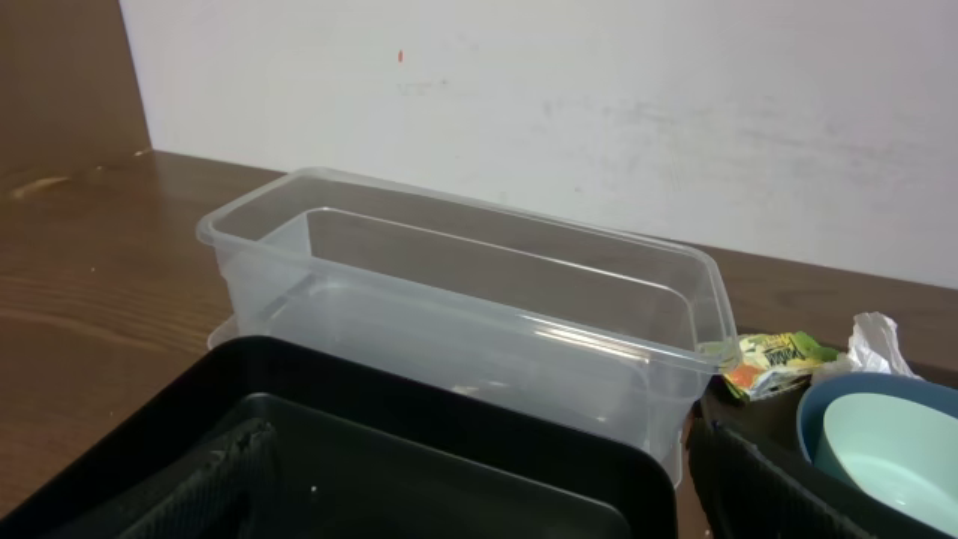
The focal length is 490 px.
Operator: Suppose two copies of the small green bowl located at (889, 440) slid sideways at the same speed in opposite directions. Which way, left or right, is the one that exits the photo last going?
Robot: left
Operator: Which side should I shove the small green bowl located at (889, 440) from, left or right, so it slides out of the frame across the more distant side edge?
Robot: right
